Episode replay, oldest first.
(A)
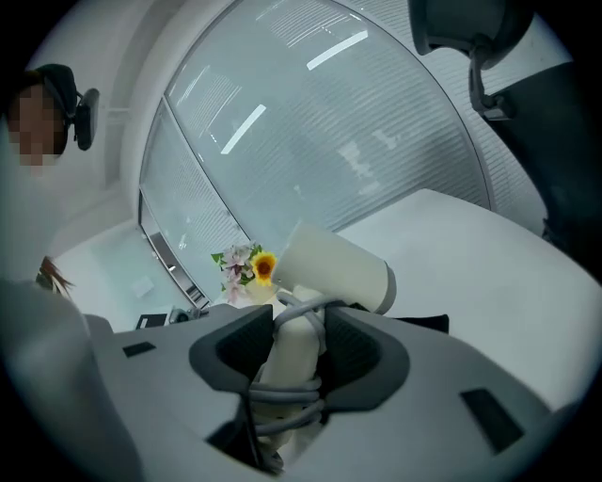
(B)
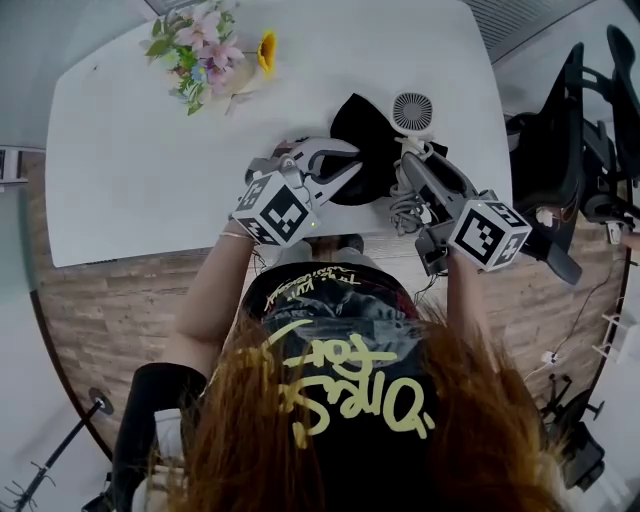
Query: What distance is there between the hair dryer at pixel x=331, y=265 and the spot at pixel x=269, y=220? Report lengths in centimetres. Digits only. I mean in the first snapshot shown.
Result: 60.1
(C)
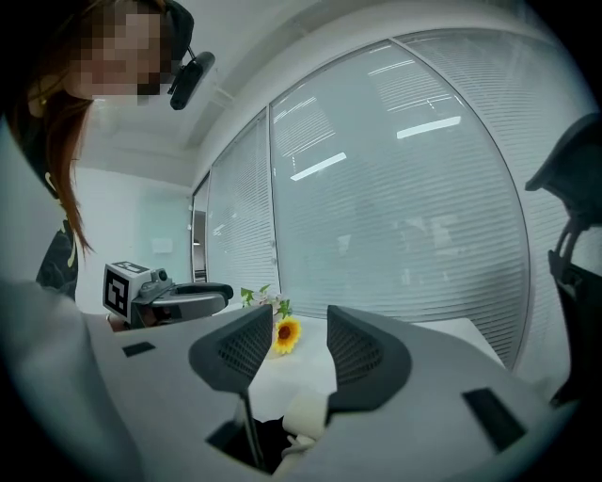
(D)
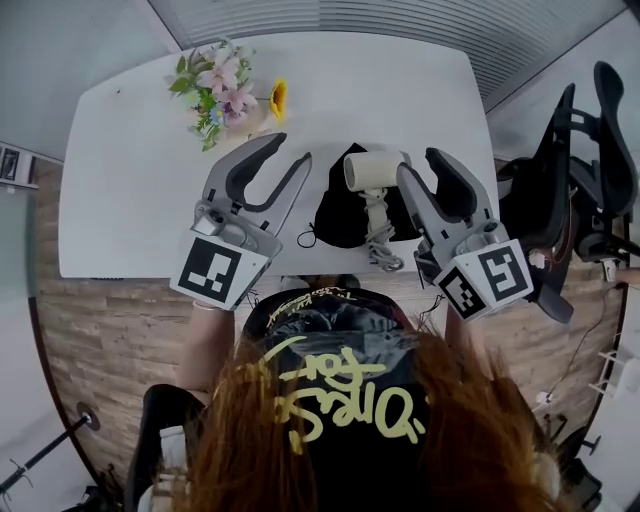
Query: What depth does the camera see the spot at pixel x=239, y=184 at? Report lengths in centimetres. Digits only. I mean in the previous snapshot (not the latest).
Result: 107.7
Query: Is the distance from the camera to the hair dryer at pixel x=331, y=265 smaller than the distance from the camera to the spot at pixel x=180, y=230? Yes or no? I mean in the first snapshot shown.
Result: yes
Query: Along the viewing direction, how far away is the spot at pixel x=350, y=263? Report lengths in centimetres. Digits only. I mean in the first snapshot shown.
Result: 11.0
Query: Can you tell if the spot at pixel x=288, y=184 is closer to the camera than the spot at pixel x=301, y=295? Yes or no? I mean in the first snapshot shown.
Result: no
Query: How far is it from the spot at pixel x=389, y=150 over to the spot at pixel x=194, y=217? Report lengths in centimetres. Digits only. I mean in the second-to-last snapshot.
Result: 264.7
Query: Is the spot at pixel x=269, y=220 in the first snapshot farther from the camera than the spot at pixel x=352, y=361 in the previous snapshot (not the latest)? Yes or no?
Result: yes
